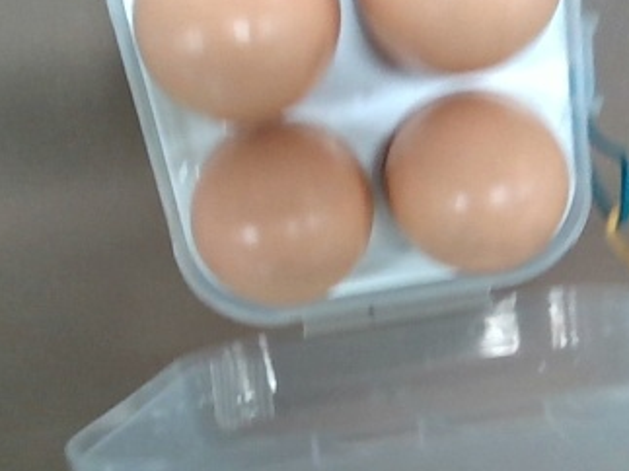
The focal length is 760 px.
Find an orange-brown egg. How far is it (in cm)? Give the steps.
Location: (478, 174)
Edge pixels: (437, 101), (519, 266)
Size in pixels = √((519 − 437)² + (266 − 101)²) = 184 px
Actual size ≈ 4.1 cm
Depth = focal length × actual size ÷ size in pixels = 760 × 4.1 ÷ 184 = 16.9 cm
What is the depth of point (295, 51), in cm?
14.9
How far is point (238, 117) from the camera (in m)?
0.158
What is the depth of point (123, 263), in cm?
22.1
